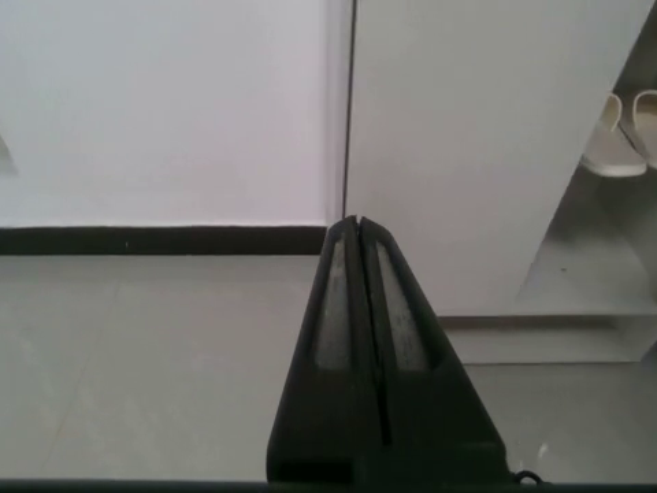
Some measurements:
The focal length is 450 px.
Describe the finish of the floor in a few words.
Smooth and slightly glossy
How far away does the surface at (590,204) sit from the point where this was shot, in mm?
Around 866 millimeters
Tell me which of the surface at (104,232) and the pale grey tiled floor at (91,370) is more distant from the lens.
The surface at (104,232)
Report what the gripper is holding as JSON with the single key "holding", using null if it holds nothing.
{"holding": null}
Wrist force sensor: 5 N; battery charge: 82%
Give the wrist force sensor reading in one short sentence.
The wrist force sensor reads 5 N.
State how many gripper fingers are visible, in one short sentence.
There are two gripper fingers visible.
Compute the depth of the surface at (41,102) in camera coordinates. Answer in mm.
Around 732 millimeters
